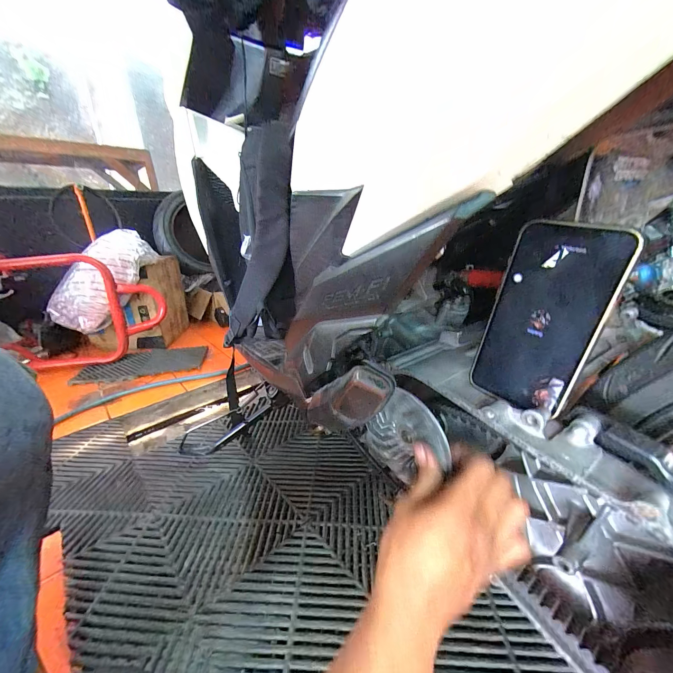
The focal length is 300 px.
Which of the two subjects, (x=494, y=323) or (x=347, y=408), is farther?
(x=494, y=323)

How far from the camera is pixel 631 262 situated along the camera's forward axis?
0.190m

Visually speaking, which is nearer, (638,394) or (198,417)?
(638,394)

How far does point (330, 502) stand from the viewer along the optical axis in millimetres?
579

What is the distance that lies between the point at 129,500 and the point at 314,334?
22.61 inches

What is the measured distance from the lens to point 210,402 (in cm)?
92.3

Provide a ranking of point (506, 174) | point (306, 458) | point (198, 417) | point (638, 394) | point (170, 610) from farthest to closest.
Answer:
point (198, 417)
point (306, 458)
point (170, 610)
point (638, 394)
point (506, 174)

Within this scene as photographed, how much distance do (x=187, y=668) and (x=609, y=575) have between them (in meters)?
0.485

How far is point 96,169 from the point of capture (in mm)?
1740

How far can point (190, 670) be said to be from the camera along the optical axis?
0.373 meters

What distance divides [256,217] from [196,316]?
1.110 metres

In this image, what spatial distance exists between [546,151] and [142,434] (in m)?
0.950

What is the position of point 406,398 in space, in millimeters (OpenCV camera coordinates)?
(68, 59, 287)

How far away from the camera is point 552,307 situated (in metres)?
0.227

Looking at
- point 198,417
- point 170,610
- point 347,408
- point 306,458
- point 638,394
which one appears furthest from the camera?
point 198,417

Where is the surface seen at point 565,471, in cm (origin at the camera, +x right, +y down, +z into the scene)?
(15.3, 9.0, 20.0)

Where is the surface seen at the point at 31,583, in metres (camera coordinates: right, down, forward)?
(-0.233, 0.189, 0.228)

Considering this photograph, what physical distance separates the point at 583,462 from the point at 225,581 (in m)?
0.517

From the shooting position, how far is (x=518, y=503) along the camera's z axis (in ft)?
0.779

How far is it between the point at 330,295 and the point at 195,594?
1.638ft

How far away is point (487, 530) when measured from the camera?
22.2 centimetres

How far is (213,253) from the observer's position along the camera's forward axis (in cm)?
76.8
